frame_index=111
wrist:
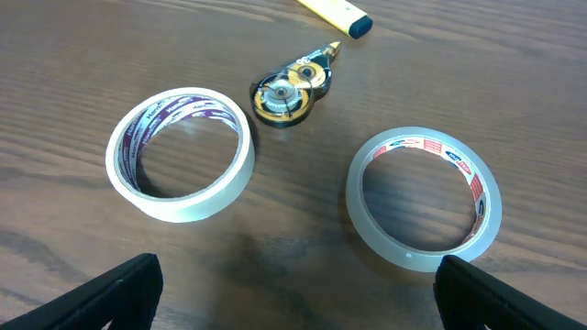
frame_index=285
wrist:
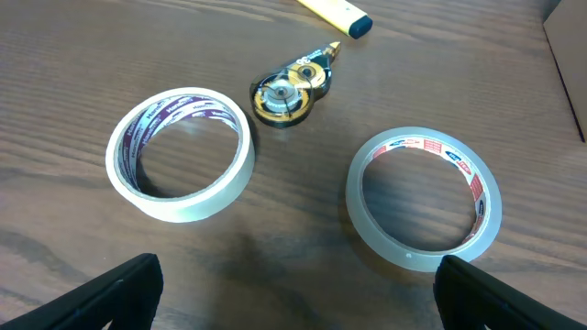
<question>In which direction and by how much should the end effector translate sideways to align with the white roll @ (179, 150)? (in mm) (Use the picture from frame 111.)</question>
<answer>82 to the left</answer>
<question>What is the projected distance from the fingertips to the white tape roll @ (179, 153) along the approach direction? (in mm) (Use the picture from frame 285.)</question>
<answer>122</answer>
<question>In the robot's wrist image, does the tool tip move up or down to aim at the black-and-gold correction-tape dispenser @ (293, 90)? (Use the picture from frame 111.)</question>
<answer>up</answer>
